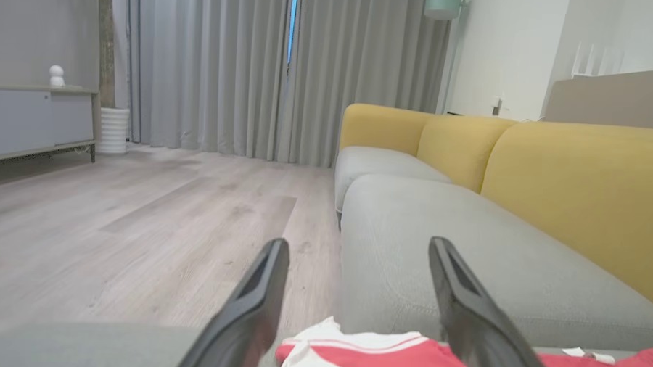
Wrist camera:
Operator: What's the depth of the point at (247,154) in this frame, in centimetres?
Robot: 366.8 cm, roughly.
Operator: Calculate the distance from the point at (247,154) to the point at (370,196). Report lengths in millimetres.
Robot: roughly 2709 mm
